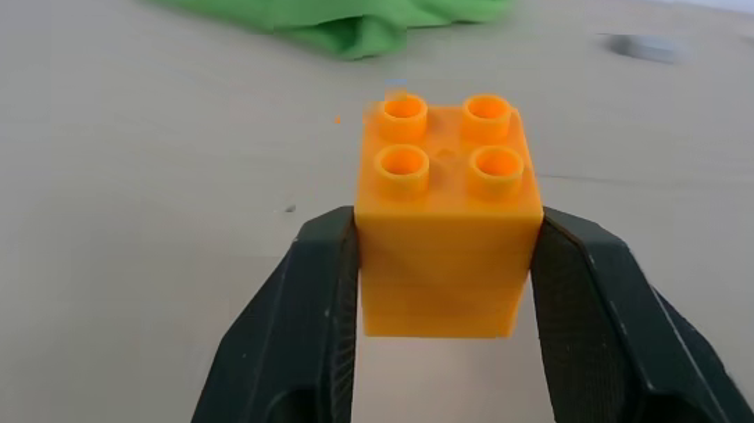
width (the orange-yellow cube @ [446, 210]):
30 millimetres.
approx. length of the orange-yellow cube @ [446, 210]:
46 millimetres.
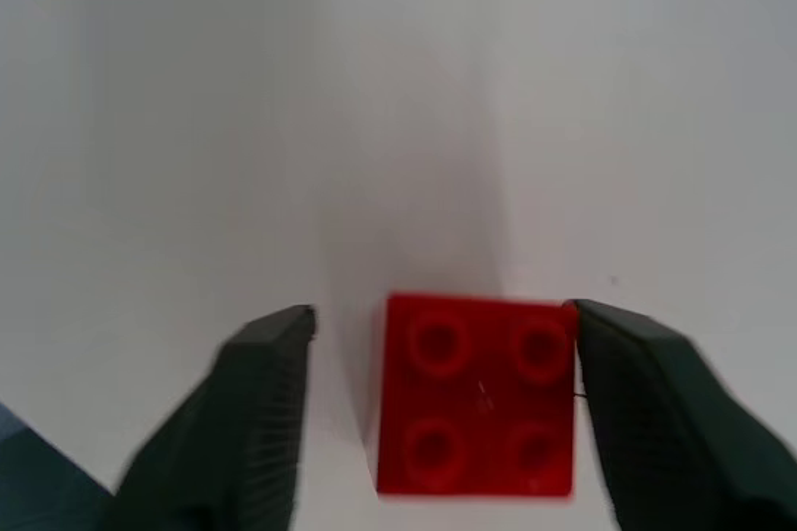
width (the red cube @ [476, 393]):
31 millimetres.
